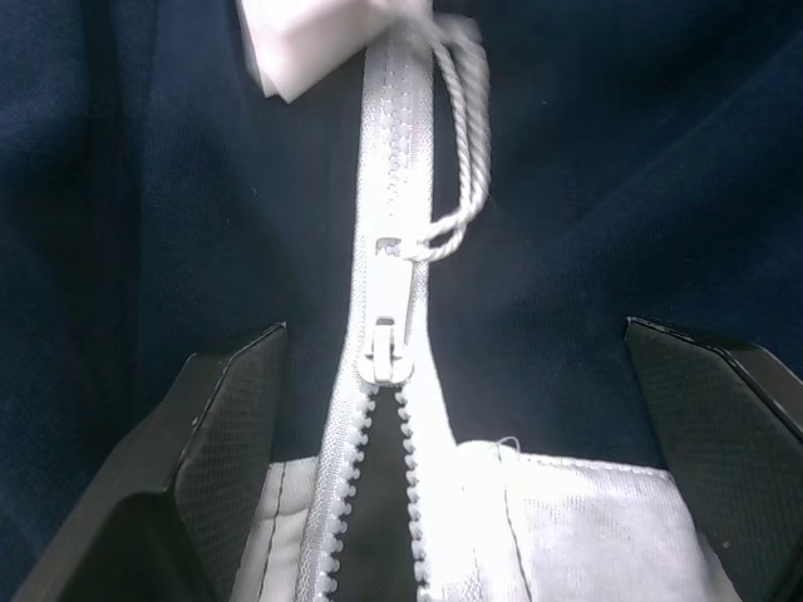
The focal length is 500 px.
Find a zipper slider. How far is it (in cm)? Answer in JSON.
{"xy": [383, 364], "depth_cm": 9.5}
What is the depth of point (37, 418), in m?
0.068
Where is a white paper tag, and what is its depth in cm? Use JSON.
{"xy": [305, 57], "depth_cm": 9.8}
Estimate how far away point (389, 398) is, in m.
0.096
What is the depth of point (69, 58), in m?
0.091
